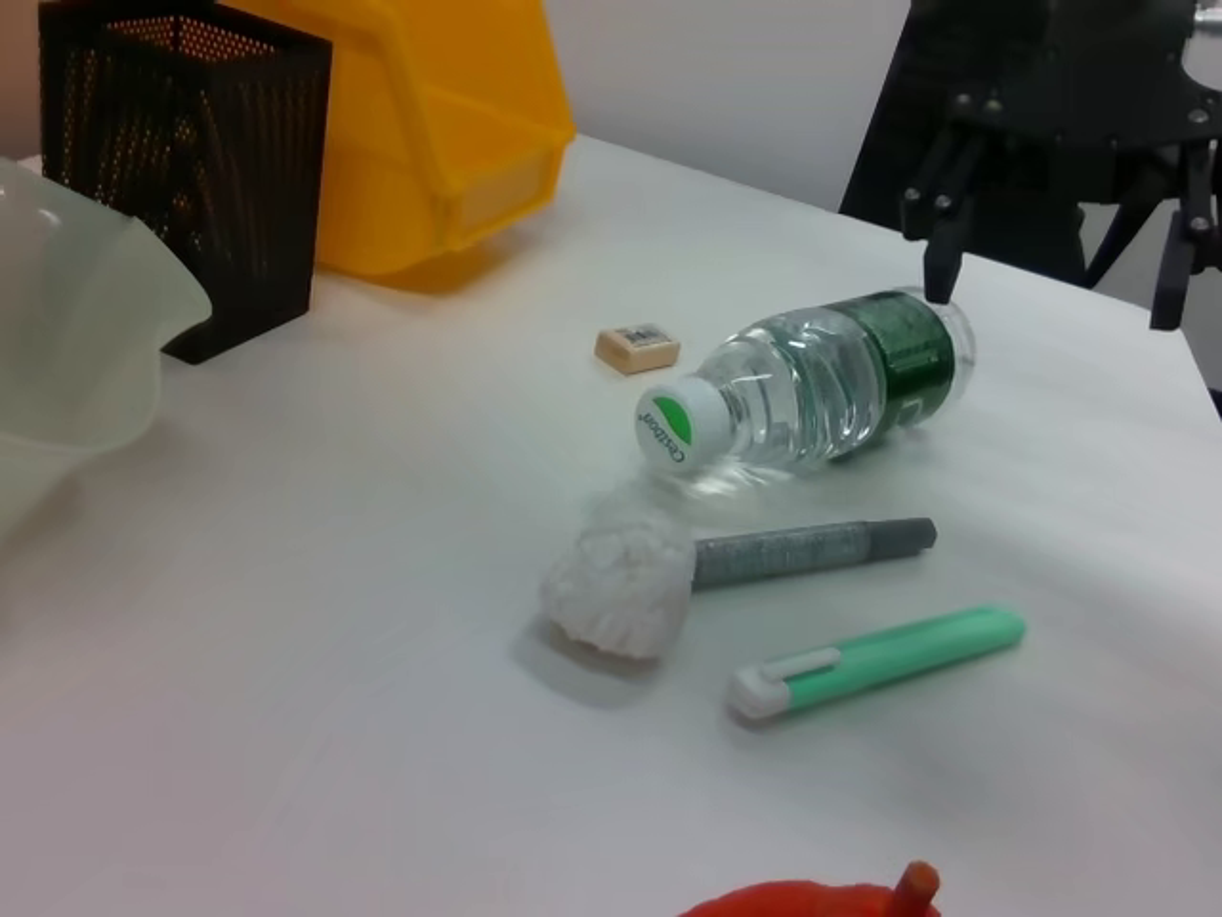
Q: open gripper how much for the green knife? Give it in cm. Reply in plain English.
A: The estimated width of the green knife is 1.5 centimetres.
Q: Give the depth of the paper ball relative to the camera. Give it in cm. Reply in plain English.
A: The paper ball appears at a camera distance of 32.0 centimetres.
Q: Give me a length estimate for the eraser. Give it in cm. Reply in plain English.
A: The span of the eraser along its longest direction is 3.7 centimetres.
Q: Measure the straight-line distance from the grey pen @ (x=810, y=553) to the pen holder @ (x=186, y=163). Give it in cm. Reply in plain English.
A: As the crow flies, the grey pen to the pen holder is 24.7 centimetres.
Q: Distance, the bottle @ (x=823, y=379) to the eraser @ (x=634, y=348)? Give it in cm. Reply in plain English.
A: Straight-line distance, the bottle to the eraser: 9.8 centimetres.
